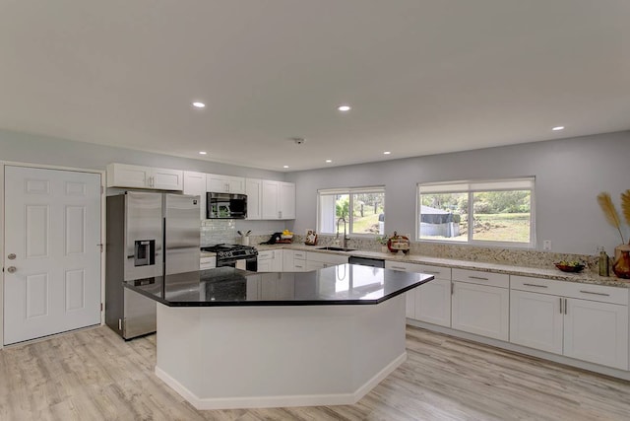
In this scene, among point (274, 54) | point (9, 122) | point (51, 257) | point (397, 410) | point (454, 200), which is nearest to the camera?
point (274, 54)

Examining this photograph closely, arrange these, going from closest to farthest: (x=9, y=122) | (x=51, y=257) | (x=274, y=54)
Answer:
(x=274, y=54) → (x=9, y=122) → (x=51, y=257)

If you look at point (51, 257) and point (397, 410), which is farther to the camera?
point (51, 257)

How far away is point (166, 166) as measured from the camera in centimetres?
465

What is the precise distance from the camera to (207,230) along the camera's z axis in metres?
5.20

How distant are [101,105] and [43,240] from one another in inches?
82.8

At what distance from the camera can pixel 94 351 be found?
331cm

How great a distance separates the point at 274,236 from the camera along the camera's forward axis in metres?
6.13

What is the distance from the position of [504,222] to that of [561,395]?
203 cm

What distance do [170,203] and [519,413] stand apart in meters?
4.09

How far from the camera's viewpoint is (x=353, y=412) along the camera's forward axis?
7.48ft

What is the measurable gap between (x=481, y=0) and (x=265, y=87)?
139cm

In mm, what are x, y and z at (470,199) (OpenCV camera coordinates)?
(2157, -151, 4285)

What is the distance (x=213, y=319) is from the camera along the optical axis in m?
2.27

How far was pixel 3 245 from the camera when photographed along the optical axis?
332cm

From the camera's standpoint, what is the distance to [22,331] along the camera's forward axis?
3461 mm

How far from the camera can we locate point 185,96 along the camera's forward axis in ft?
7.72

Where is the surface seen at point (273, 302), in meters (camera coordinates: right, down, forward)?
(-0.28, 0.61, 2.04)

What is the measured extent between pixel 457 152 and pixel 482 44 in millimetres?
2914

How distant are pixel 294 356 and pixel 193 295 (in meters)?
0.88

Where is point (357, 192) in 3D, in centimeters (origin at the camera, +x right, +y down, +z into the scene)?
(77, -32, 551)

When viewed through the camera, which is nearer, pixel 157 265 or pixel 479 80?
pixel 479 80
